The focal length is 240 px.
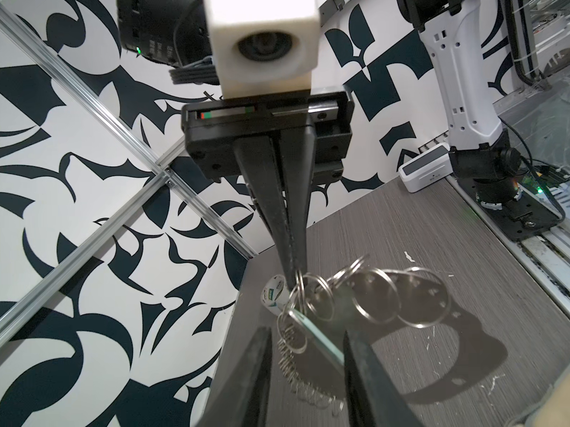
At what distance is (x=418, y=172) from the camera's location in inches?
22.63

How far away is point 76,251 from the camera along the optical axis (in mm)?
555

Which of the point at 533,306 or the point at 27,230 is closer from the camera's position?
the point at 533,306

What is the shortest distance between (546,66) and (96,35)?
3.796ft

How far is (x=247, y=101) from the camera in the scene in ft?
0.46

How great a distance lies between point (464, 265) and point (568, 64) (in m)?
0.60

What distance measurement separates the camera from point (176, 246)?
0.78m

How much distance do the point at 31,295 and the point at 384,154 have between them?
86.0 cm

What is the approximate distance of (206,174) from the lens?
0.16 metres

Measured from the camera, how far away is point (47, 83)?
0.67 meters

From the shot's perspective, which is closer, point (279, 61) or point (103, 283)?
point (279, 61)

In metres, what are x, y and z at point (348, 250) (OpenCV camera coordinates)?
(0.171, 0.090, 0.623)

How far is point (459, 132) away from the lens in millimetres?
356

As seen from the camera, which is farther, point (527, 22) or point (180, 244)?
point (180, 244)

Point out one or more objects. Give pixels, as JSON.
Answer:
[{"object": "link chain", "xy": [288, 363]}, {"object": "tape roll", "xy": [274, 294]}]

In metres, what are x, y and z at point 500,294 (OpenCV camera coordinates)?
(0.330, 0.116, 0.340)

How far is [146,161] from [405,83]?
2.659 feet

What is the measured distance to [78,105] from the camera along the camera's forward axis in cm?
71.7
